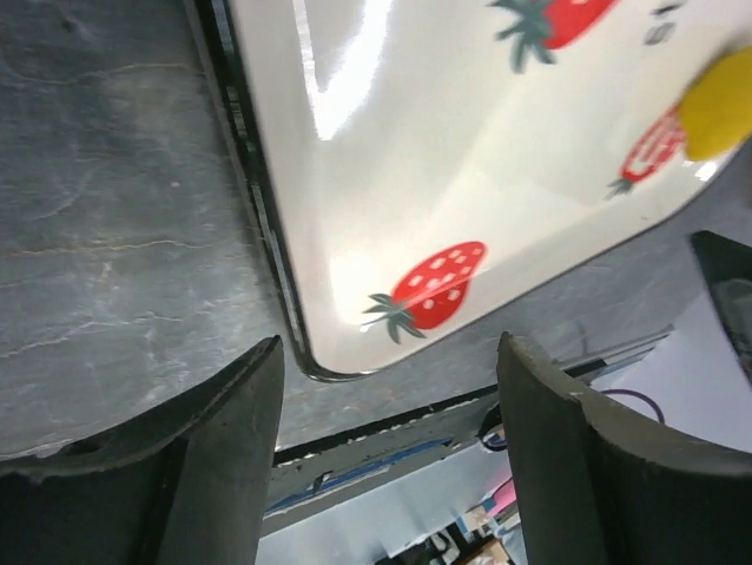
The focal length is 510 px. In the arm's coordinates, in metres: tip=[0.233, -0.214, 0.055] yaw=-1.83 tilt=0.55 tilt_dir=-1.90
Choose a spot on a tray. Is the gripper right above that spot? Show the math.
Tray: at (461, 139)
Going straight down, the gripper lands at: (320, 245)
Error right in the image: about 0.055 m
Error up in the image: about 0.022 m
Image right, in the arm's axes = (cos(yaw), sin(yaw)) = (cos(-1.83), sin(-1.83)) = (-0.256, -0.967)
Image up, in the arm's axes = (-sin(yaw), cos(yaw)) = (0.967, -0.256)
Move = error right * image right + error up * image up = 0.055 * (-0.256, -0.967) + 0.022 * (0.967, -0.256) = (0.007, -0.059) m
New position = tip + move = (0.233, -0.214) + (0.007, -0.059) = (0.240, -0.273) m
Distance to move = sqrt(0.007^2 + (-0.059)^2) = 0.059 m
Lined up (within 0.02 m)? 0.059 >= 0.02, so no
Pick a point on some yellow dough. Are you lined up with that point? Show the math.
Yellow dough: at (734, 98)
Going straight down, the gripper lands at: (320, 245)
Error right in the image: about 0.191 m
Error up in the image: about 0.003 m
Image right, in the arm's axes = (cos(yaw), sin(yaw)) = (cos(-1.83), sin(-1.83)) = (-0.256, -0.967)
Image up, in the arm's axes = (-sin(yaw), cos(yaw)) = (0.967, -0.256)
Move = error right * image right + error up * image up = 0.191 * (-0.256, -0.967) + 0.003 * (0.967, -0.256) = (-0.046, -0.185) m
New position = tip + move = (0.233, -0.214) + (-0.046, -0.185) = (0.187, -0.399) m
Distance to move = sqrt((-0.046)^2 + (-0.185)^2) = 0.191 m
Lined up (within 0.02 m)? 0.191 >= 0.02, so no
